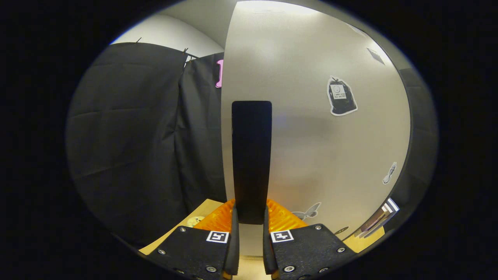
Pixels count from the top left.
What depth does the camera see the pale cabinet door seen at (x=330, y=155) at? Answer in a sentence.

The depth of the pale cabinet door seen at (x=330, y=155) is 0.118 m.

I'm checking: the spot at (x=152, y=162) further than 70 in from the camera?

no

